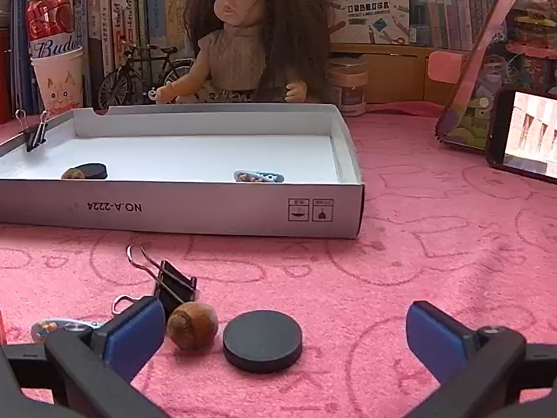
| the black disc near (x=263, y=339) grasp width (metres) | 0.033 |
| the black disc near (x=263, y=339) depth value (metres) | 0.178 |
